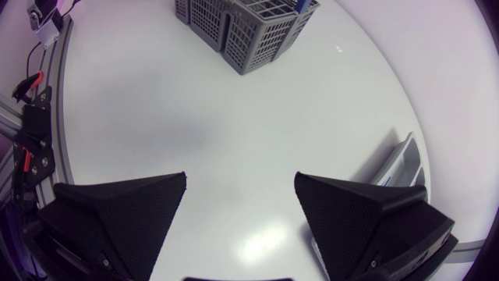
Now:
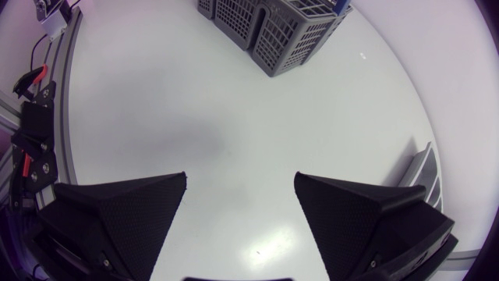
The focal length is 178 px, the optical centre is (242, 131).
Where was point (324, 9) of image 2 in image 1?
[285, 9]
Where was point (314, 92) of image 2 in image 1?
[284, 86]
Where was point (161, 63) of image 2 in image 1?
[144, 69]
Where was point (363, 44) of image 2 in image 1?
[341, 36]
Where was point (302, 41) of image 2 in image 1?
[265, 41]
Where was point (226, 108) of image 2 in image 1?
[200, 106]
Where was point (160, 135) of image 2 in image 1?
[144, 132]
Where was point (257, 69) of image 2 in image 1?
[229, 69]
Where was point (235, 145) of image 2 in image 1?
[208, 138]
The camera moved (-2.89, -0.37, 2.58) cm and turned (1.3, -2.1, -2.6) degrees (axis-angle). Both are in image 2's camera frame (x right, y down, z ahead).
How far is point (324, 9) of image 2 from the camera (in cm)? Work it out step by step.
In image 1: (285, 9)
Lens distortion: too large to triangulate
Depth ≈ 16.0 cm
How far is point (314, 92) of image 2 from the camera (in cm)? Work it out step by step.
In image 1: (284, 86)
Lens distortion: too large to triangulate
Depth ≈ 26.1 cm
